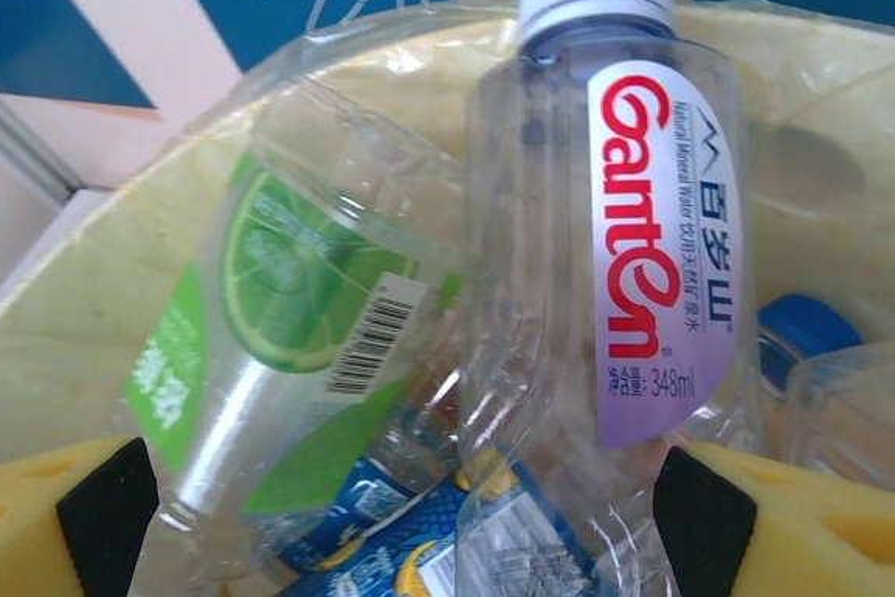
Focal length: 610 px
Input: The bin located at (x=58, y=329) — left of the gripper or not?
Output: yes
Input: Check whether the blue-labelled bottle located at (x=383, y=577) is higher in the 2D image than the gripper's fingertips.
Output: no
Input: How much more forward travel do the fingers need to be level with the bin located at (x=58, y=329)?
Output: 0.059 m
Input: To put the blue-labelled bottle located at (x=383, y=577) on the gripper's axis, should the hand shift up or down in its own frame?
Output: down
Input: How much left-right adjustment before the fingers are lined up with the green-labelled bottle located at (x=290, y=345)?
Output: left by 0.024 m
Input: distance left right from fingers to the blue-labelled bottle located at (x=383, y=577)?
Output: left by 0.005 m
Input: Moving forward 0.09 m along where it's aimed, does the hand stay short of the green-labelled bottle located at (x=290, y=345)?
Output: no
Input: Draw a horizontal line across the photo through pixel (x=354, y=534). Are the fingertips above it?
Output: yes
